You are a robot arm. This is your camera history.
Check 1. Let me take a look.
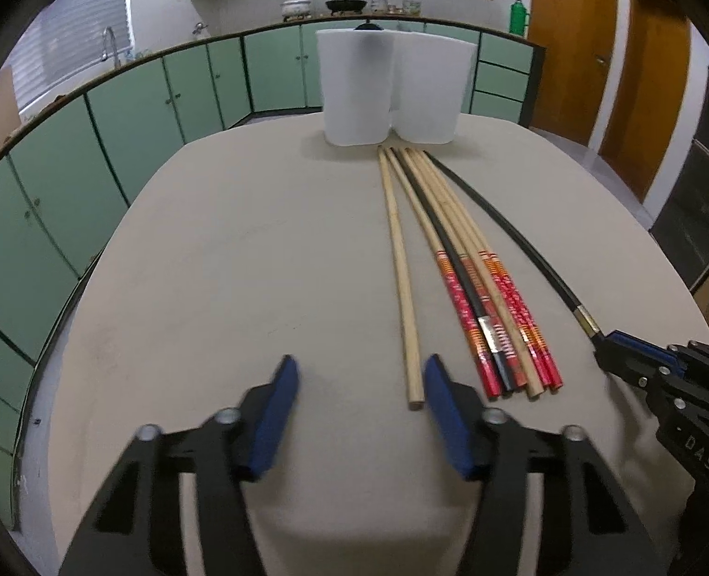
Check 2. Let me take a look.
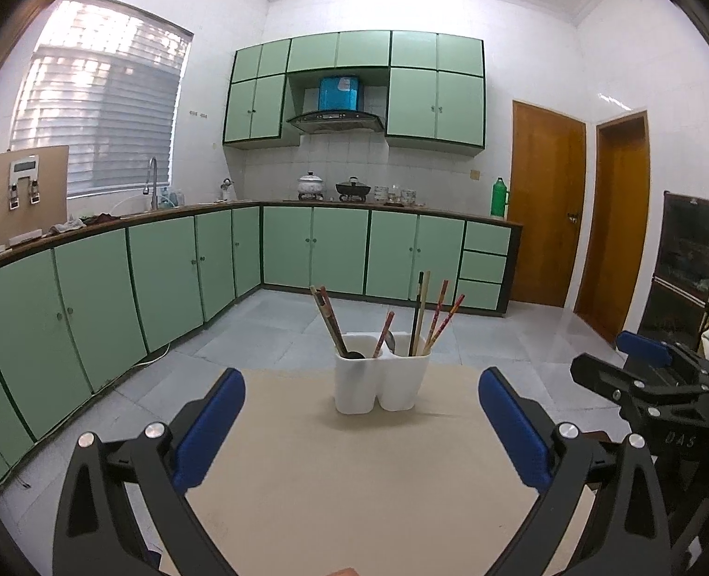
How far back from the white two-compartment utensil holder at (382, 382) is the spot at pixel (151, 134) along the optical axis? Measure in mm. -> 1014
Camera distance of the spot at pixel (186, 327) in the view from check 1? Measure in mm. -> 138
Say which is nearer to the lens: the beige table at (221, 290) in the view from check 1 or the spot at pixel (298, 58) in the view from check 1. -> beige table at (221, 290) in the view from check 1
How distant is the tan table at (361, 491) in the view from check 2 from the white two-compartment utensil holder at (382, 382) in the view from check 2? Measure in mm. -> 176
